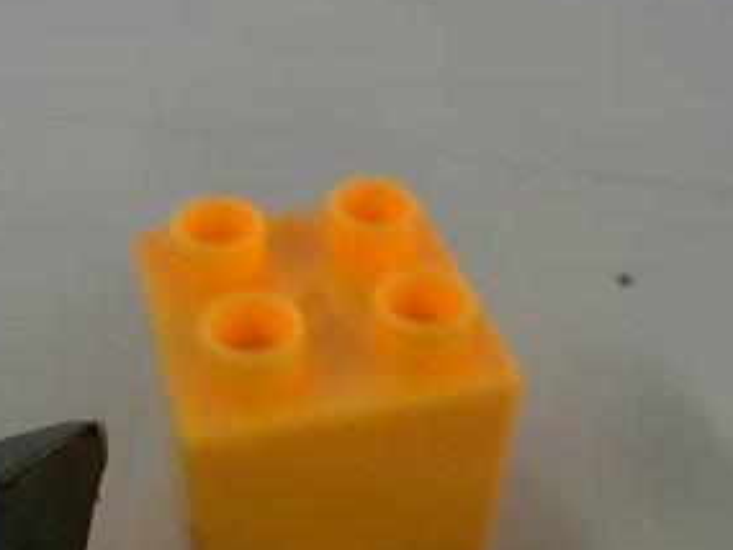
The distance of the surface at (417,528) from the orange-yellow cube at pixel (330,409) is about 2.1 cm.
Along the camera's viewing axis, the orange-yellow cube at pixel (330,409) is 9.6 cm out.
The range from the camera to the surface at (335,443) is 9.8 cm.
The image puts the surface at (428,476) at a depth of 10.4 cm.
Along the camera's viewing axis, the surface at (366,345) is 10.4 cm out.
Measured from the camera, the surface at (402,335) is 9.8 cm away.
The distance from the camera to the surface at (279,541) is 10.4 cm.
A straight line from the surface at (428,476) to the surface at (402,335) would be 1.6 cm long.
